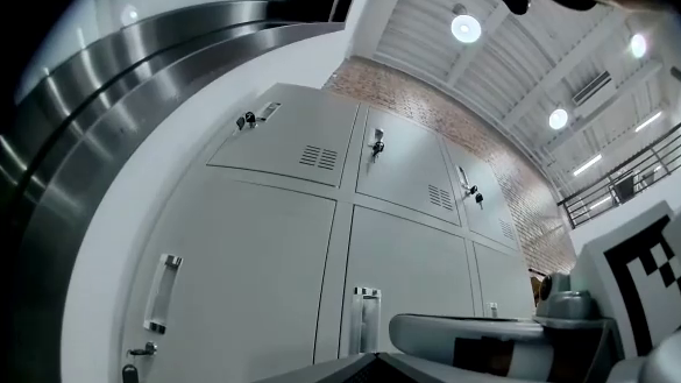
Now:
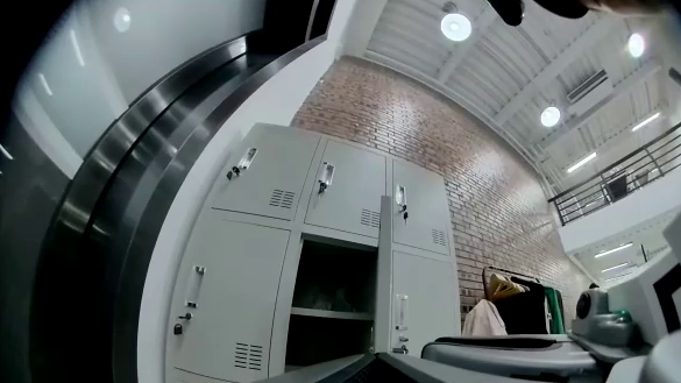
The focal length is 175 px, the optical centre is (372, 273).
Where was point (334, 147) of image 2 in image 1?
[378, 114]
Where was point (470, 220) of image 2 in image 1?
hidden
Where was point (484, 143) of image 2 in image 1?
[497, 145]
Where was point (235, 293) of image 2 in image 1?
[237, 306]
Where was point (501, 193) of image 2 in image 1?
[519, 194]
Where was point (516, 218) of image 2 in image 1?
[535, 220]
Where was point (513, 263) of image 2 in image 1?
[539, 267]
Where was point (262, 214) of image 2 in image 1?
[290, 175]
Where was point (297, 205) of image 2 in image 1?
[342, 168]
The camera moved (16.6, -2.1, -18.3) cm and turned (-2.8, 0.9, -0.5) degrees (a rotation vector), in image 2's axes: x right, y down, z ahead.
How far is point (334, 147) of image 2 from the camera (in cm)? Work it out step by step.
Same point in image 1: (378, 114)
Lens distortion: too large to triangulate
Depth ≈ 59.9 cm
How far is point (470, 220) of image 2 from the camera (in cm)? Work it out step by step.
Same point in image 1: hidden, so can't triangulate
Depth ≈ 148.4 cm
